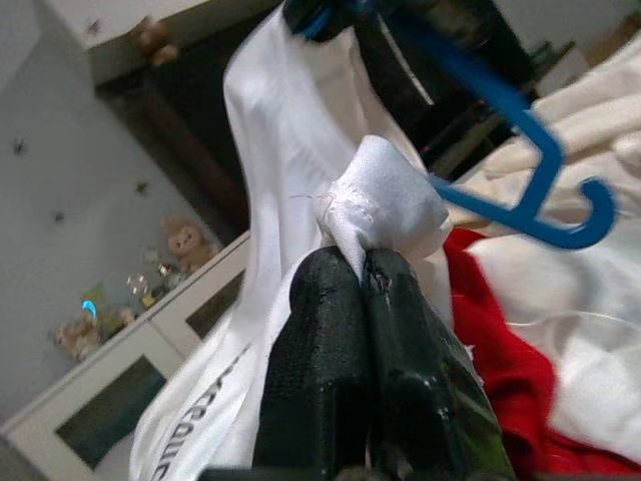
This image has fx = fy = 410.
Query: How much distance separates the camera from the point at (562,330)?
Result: roughly 17.3 cm
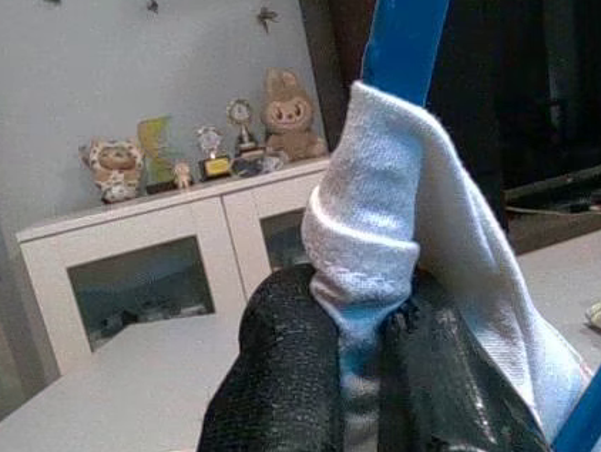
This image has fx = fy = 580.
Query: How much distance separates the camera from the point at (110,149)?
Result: roughly 131.9 cm
